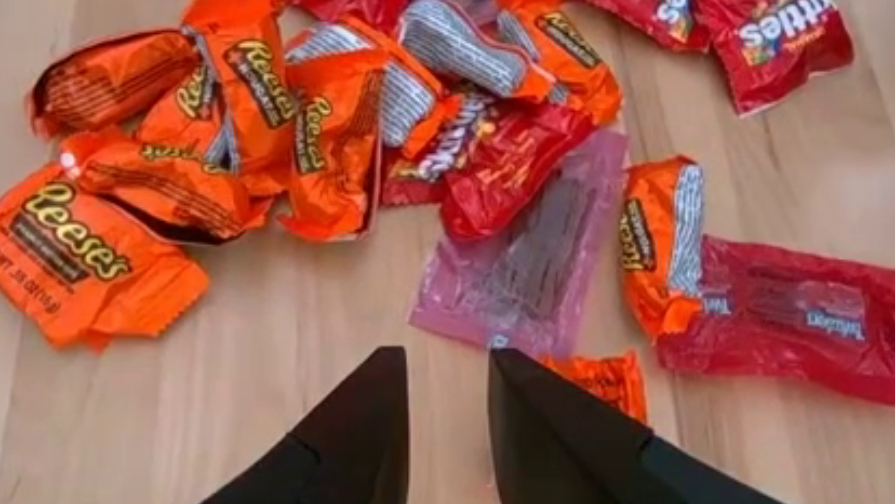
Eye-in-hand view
forward gap from the gripper tips along the tool axis to the pinkish-mauve wrapper @ 463,308 (metres): 0.145
forward gap from the gripper tips along the tool axis to the orange packet @ 98,282 (metres): 0.119
forward gap from the gripper tips along the tool axis to the red packet @ 781,31 (metres): 0.239
fingers-to-red packet @ 781,31 vertical offset, gripper frame (metres): 0.045 up
